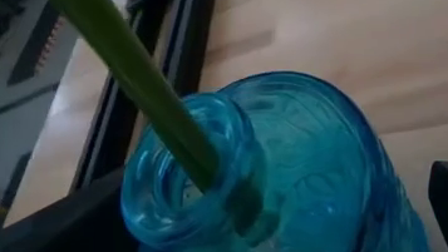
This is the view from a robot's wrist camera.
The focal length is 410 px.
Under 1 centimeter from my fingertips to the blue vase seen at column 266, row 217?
no
